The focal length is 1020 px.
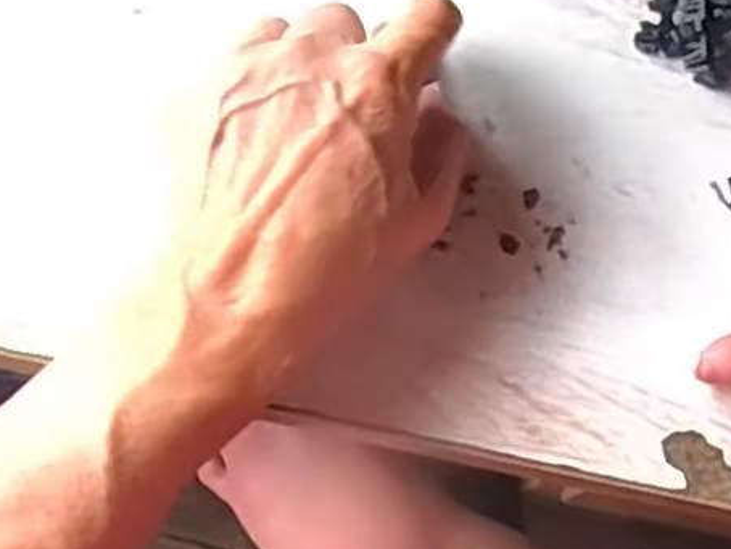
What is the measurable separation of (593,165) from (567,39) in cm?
5.5

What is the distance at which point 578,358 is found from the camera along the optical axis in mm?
368

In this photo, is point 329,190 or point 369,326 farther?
point 369,326

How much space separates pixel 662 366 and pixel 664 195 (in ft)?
0.211

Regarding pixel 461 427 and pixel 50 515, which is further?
pixel 461 427

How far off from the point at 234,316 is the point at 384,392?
7.3 centimetres

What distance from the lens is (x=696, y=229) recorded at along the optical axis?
0.381 m

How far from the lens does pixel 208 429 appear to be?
11.84 inches

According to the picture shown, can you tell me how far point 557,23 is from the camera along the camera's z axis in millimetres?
414

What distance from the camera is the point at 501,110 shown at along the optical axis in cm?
39.7

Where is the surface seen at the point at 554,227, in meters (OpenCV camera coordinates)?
(0.069, -0.017, 0.381)

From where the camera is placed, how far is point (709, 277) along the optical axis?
376 mm

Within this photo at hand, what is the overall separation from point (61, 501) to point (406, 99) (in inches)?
6.24

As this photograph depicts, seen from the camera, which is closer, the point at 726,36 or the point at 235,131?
the point at 235,131

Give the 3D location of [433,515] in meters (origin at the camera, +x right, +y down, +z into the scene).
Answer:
(0.033, 0.117, 0.513)

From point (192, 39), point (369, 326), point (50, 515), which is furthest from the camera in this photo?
point (192, 39)

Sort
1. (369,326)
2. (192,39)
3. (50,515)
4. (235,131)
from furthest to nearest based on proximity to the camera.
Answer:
(192,39) → (369,326) → (235,131) → (50,515)

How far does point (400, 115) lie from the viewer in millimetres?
318

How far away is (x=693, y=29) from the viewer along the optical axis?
0.401m

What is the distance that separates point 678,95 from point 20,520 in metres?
0.284

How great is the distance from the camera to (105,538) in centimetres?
29.2

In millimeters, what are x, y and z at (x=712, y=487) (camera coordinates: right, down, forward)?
(114, 70, 357)

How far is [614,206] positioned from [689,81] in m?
0.063
